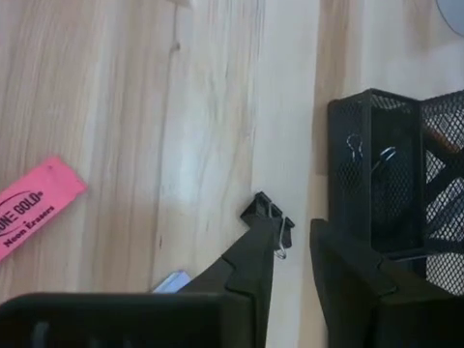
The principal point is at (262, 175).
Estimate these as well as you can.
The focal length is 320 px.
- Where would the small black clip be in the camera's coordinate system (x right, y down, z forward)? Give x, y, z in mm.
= 3, 20, 186
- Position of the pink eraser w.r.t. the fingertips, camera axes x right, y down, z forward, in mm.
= -113, 2, 20
